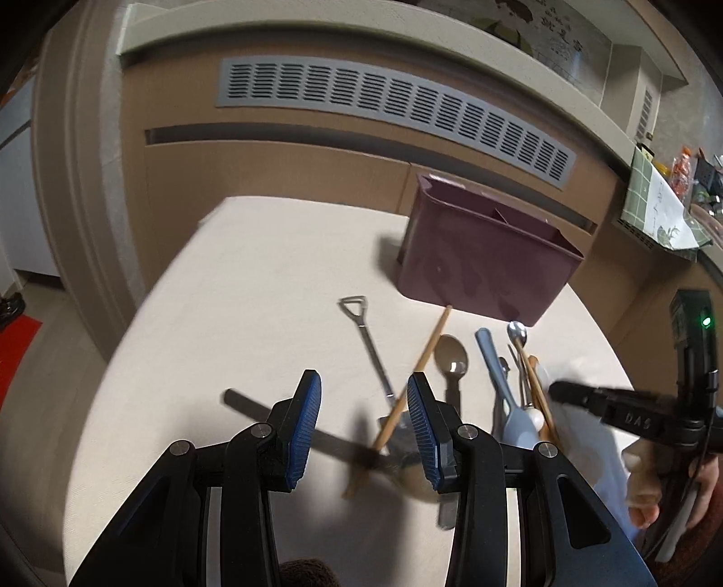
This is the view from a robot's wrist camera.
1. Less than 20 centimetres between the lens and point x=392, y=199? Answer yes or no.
No
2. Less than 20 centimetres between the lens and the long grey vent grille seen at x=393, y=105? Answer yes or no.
No
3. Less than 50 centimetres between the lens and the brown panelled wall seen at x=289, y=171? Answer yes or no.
Yes
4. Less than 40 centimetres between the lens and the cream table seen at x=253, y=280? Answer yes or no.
Yes
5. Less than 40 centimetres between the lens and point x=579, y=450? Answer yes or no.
Yes
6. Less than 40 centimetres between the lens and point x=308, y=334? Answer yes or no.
Yes
